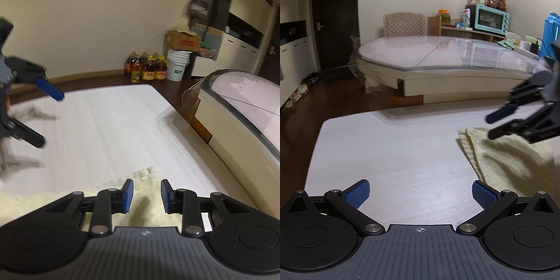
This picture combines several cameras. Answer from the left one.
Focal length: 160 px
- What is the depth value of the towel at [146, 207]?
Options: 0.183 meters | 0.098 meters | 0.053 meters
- 0.183 meters
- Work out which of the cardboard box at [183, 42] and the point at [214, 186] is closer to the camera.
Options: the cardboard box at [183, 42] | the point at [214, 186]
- the point at [214, 186]
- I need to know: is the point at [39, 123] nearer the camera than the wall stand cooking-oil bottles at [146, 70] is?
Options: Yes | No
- Yes
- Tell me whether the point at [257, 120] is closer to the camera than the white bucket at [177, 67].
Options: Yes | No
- Yes
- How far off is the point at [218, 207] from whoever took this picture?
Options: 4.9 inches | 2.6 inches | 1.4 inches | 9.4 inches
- 2.6 inches
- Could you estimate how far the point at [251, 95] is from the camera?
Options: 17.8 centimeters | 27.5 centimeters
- 27.5 centimeters
